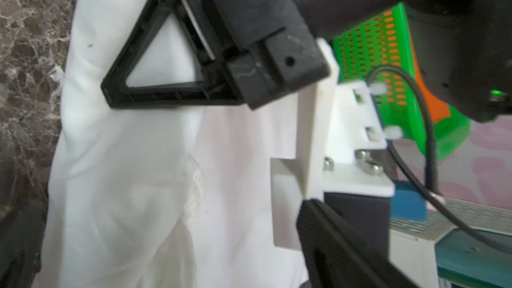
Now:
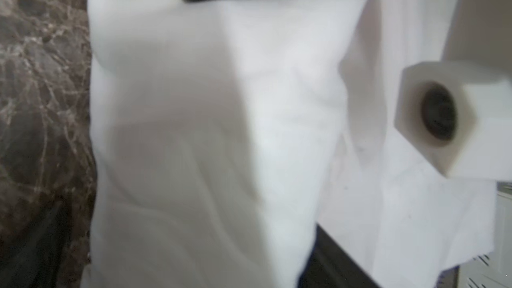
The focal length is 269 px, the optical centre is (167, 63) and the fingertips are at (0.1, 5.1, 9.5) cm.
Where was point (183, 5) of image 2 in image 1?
[109, 110]
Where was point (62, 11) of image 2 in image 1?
[31, 103]
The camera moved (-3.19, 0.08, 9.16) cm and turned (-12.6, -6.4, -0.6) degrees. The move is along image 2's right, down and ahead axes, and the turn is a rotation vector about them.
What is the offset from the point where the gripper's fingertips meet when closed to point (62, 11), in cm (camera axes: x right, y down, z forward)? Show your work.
Match in image 1: (31, 103)
Lens distortion: small, but non-square pixels can throw off triangulation
Depth by eye ≈ 9.6 cm
Right of the camera ≈ -3.7 cm
Down from the camera ≈ -1.7 cm
From the fingertips = (right, down, depth) - fingertips = (-3.7, -1.7, 9.6) - (0.1, 5.1, 9.5) = (-3.8, -6.8, 0.1) cm
Between the fingers? no
